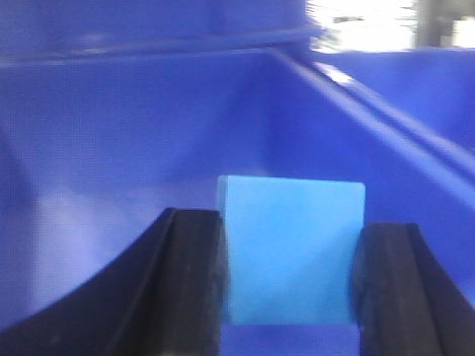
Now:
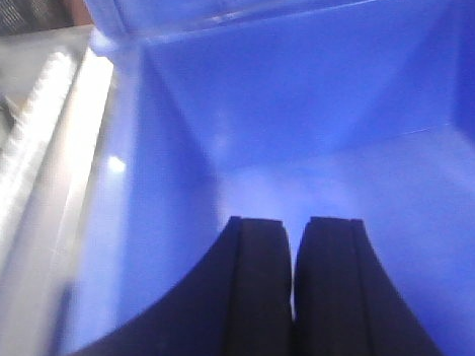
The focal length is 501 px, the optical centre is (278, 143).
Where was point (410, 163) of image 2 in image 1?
hidden
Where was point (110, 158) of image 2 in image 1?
out of view
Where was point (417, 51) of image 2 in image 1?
[232, 101]
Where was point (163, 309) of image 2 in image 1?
on the gripper
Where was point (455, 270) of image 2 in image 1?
hidden
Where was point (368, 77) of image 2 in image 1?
[190, 119]
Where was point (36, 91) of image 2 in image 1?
out of view
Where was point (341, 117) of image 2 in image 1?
[166, 153]
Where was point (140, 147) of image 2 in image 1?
out of view
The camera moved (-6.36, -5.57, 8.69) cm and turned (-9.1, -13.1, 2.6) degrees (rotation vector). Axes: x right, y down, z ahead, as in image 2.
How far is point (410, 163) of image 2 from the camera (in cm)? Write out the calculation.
Match in image 1: hidden, so can't triangulate
Estimated depth ≈ 52.9 cm
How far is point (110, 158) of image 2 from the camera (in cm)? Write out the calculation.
Match in image 1: out of view, so can't triangulate
Estimated depth ≈ 31.5 cm
